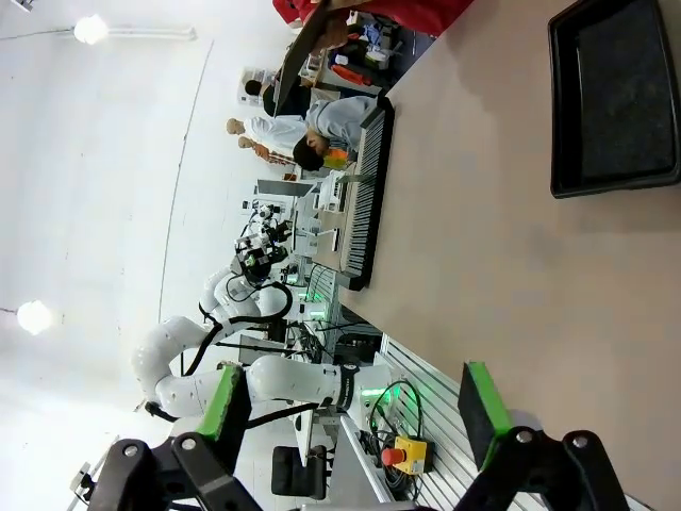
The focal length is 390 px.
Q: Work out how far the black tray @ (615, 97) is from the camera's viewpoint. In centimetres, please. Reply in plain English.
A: The black tray @ (615, 97) sits 23 centimetres from the camera.
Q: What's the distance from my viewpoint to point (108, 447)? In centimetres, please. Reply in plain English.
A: Seen from the camera, point (108, 447) lies at a depth of 313 centimetres.
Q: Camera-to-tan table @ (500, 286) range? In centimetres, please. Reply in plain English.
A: The tan table @ (500, 286) is at a depth of 40 centimetres.
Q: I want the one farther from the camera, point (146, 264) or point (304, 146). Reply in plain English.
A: In this photo, of point (146, 264) and point (304, 146), the more distant one is point (146, 264).
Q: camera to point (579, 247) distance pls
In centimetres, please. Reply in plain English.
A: The camera sees point (579, 247) at a depth of 29 centimetres.
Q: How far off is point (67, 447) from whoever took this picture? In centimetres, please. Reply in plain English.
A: Looking through the camera, point (67, 447) is about 283 centimetres away.
